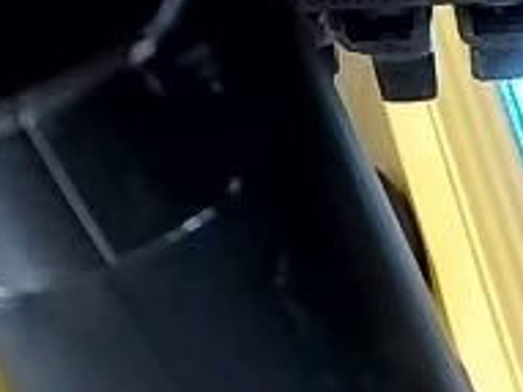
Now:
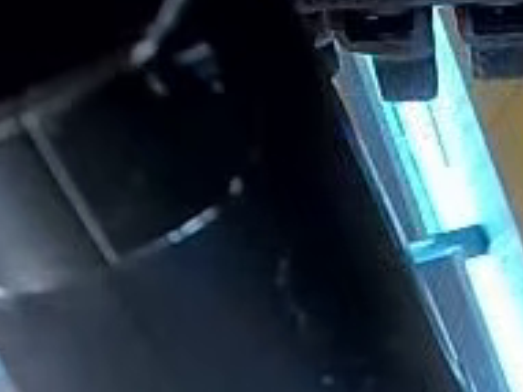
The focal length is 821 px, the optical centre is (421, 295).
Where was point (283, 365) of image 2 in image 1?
on the gripper
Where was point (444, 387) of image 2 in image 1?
on the gripper
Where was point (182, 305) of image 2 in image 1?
on the gripper
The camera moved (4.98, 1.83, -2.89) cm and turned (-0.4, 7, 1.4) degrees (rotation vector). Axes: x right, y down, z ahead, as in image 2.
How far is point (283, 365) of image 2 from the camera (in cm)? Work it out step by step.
Match in image 1: it moves with the camera, so can't triangulate
Depth by eye: about 6.4 cm
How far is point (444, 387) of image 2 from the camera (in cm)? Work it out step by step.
Match in image 1: it moves with the camera, so can't triangulate
Depth by eye: about 7.5 cm
